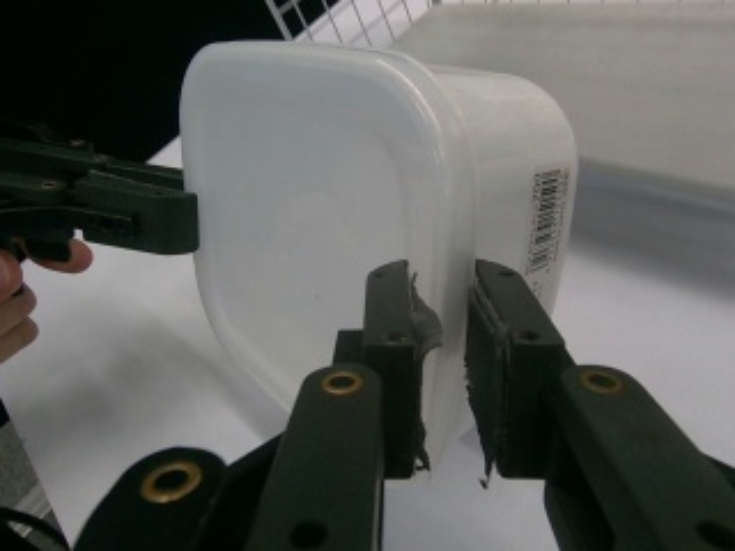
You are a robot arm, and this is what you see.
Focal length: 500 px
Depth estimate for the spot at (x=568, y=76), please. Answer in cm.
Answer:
The spot at (x=568, y=76) appears at a camera distance of 29.7 cm.
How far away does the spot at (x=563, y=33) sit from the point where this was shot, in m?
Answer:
The spot at (x=563, y=33) has a depth from the camera of 0.329 m.
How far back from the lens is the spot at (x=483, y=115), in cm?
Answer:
From the lens, the spot at (x=483, y=115) is about 11.3 cm away.
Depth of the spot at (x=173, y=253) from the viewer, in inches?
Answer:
The spot at (x=173, y=253) appears at a camera distance of 8.0 in.
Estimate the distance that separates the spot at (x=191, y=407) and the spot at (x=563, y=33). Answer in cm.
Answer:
The segment joining the spot at (x=191, y=407) and the spot at (x=563, y=33) has a length of 33.0 cm.
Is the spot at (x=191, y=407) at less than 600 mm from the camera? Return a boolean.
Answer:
true
